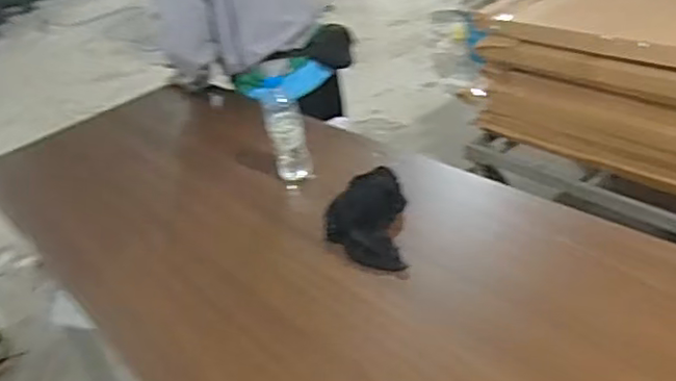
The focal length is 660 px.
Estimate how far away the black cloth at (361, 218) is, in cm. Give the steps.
Endpoints: (381, 165), (381, 270)
Real size ~ 18.4 cm
Apparent size = 270 - 165 = 105 px
Depth = focal length * real size / apparent size = 660 * 18.4 / 105 = 115.7 cm
